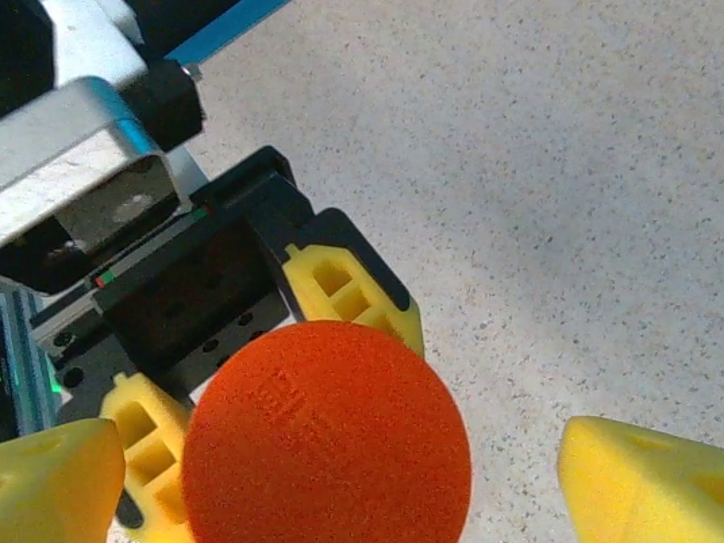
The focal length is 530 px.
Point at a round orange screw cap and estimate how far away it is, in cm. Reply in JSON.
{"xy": [327, 458], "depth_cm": 8.8}
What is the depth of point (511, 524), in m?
0.33
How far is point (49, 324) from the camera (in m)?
0.16
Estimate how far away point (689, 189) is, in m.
0.38
